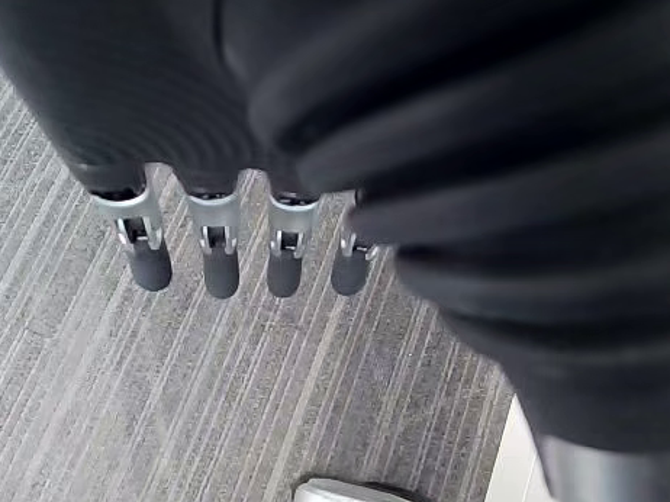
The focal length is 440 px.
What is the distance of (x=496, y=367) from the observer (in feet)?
1.934

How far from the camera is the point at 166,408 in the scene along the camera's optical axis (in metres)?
0.565

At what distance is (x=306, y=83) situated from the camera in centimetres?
6.6

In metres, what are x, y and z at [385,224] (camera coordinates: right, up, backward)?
(0.008, 0.004, -0.076)

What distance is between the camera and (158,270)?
183 mm

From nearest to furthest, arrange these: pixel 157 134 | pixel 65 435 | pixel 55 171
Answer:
pixel 157 134 < pixel 65 435 < pixel 55 171

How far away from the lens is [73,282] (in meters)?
0.606

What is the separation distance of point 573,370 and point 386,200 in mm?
42

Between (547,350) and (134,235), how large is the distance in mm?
138

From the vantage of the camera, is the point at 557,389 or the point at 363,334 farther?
the point at 363,334

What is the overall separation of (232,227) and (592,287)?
0.161 m

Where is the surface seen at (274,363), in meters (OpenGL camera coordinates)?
(-0.082, -0.154, -0.589)

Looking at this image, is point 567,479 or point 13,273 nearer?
point 567,479

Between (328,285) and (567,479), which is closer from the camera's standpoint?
(567,479)

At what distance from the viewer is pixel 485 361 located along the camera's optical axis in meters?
0.590

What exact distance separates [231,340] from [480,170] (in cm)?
57.2

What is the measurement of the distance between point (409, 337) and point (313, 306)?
0.138 metres

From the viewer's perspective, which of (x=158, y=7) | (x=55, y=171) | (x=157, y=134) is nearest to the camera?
(x=158, y=7)

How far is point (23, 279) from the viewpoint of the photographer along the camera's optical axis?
60.2 cm

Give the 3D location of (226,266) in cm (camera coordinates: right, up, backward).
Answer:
(-5.4, -0.8, -22.0)

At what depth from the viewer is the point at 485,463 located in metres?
0.560

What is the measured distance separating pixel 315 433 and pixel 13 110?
659mm

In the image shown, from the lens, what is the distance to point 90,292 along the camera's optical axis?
1.980 feet
